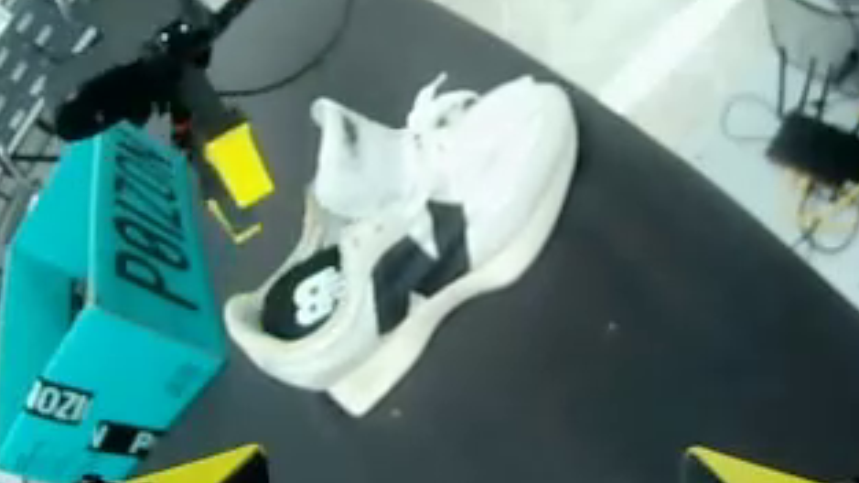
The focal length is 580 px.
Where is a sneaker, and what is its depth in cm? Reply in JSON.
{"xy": [432, 209], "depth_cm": 37.3}
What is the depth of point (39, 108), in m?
2.220
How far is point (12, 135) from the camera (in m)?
2.202
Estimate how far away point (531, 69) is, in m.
0.493
